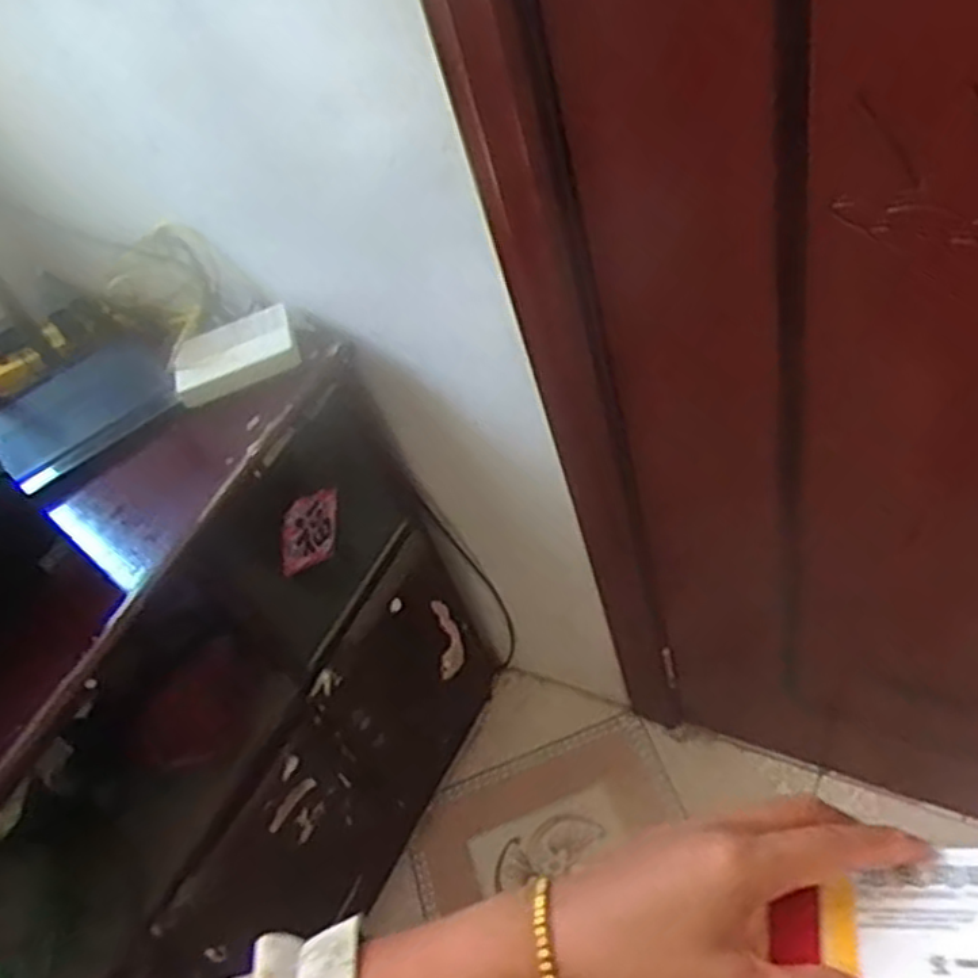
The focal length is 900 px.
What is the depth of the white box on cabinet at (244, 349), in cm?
95.6
